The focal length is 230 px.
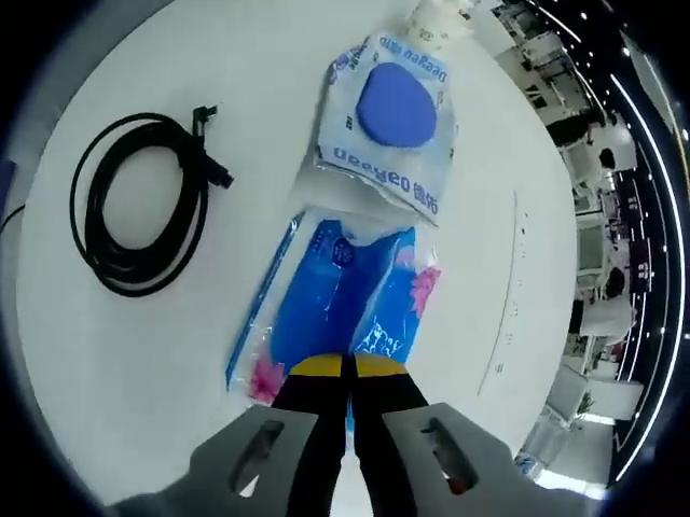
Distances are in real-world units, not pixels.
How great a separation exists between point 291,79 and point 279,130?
0.056 m

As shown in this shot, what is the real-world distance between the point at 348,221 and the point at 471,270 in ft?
0.463

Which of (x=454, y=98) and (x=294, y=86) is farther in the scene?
(x=454, y=98)

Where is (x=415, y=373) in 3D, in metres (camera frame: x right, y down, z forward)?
(0.058, 0.103, 0.173)

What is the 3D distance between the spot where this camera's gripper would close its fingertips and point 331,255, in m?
0.059

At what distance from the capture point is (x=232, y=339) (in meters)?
0.119

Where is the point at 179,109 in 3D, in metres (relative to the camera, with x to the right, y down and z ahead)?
(-0.121, -0.104, 0.104)

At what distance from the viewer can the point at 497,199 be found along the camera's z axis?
0.778 ft

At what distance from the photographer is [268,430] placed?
0.159 feet

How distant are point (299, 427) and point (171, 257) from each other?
0.111m

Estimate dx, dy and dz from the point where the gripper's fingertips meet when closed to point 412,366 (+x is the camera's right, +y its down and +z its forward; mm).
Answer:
(43, 40, 44)

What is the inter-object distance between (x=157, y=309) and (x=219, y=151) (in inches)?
4.21

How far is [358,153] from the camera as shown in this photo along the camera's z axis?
146 mm

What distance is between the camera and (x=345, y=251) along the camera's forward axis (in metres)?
0.136

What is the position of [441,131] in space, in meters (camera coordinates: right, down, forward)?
(0.087, -0.115, 0.179)

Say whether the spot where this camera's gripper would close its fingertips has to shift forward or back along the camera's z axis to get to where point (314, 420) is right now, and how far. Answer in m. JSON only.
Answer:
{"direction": "back", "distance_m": 0.073}

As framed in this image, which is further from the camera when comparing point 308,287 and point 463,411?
point 463,411

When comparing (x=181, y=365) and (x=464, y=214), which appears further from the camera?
(x=464, y=214)

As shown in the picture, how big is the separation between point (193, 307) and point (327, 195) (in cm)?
11.2

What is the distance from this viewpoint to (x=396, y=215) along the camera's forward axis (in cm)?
17.0

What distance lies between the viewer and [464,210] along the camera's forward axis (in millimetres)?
205

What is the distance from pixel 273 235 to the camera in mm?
133

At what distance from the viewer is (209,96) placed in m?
0.113

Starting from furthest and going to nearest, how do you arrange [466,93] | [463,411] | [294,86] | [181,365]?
[466,93] > [463,411] > [294,86] > [181,365]

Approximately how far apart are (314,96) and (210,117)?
81 millimetres

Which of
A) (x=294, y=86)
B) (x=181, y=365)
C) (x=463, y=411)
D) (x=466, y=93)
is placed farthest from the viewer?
(x=466, y=93)

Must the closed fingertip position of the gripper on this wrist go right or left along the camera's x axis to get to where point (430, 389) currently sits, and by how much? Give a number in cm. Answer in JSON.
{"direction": "right", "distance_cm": 6.7}
